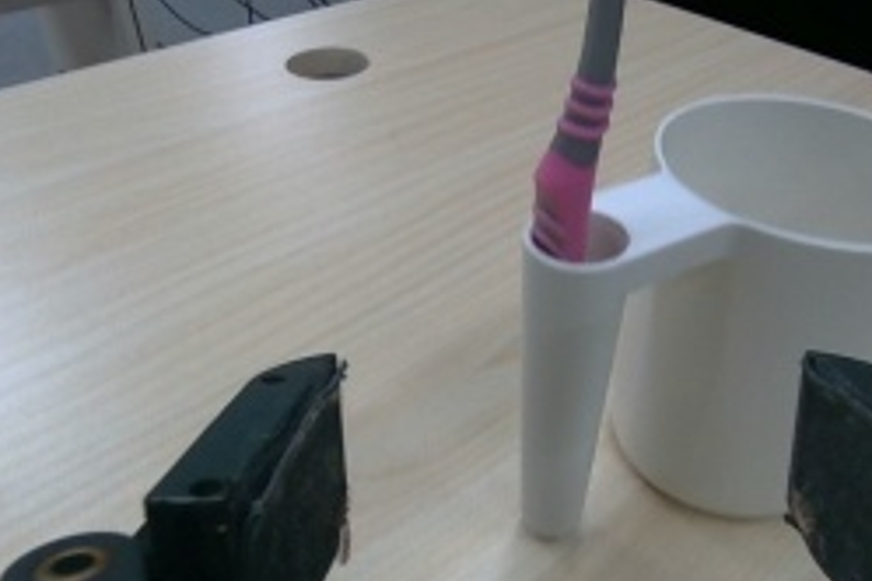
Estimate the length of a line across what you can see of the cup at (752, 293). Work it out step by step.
True span ≈ 11.5 cm
Edge pixels: (752, 96), (752, 516)
Apparent span = 516 − 96 = 420 px
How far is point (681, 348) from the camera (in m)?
0.184
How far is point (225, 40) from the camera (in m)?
0.471
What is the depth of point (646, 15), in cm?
53.5
